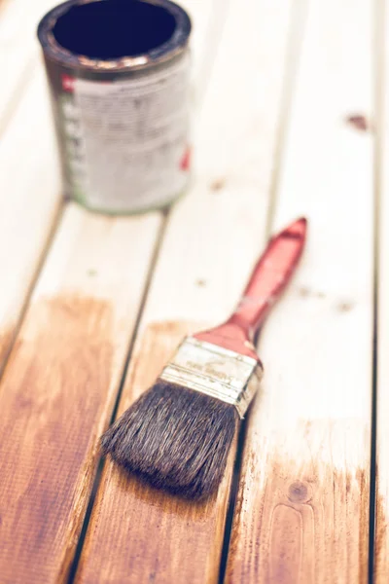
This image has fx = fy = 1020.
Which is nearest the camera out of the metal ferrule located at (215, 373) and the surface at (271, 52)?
I'd say the metal ferrule located at (215, 373).
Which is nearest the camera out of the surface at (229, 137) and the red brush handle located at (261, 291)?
I'd say the red brush handle located at (261, 291).
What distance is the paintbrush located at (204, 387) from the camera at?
Roughly 54.3 cm from the viewpoint.
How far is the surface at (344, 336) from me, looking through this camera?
Its depth is about 60.8 cm.
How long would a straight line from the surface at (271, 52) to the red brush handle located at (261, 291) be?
30.8 cm or so.
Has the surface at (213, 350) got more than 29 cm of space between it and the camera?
yes
